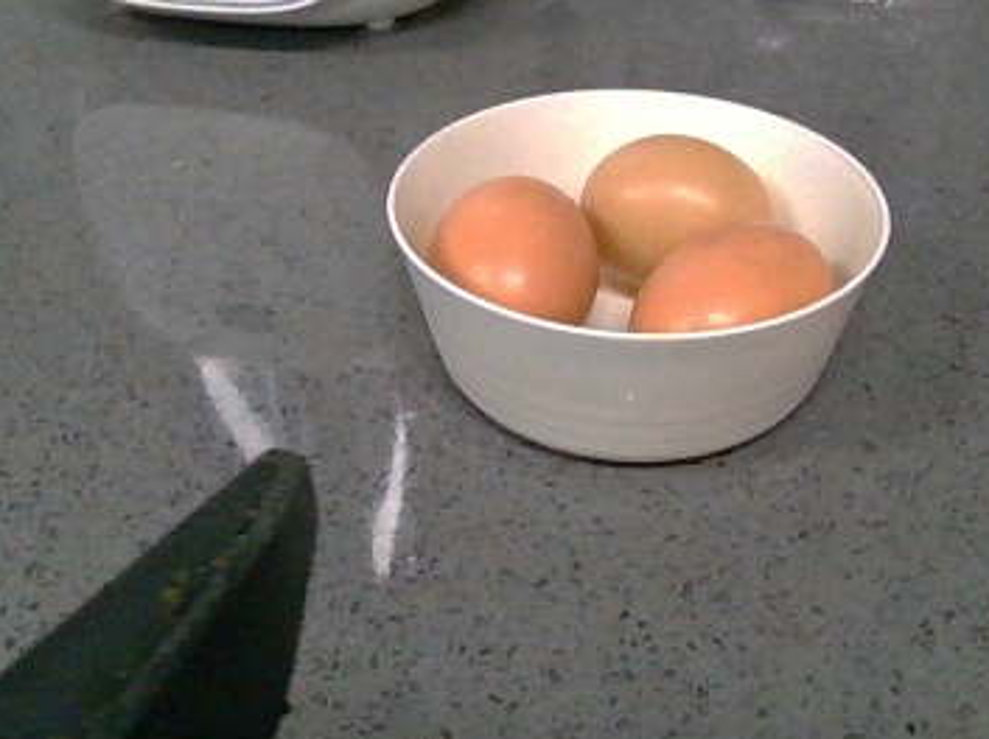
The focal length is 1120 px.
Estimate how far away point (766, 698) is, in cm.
19.9
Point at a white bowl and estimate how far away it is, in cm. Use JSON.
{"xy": [595, 390], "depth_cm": 22.8}
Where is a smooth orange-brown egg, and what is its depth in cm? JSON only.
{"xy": [665, 191], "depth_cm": 28.1}
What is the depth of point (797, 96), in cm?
43.3
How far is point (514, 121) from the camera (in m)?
0.30
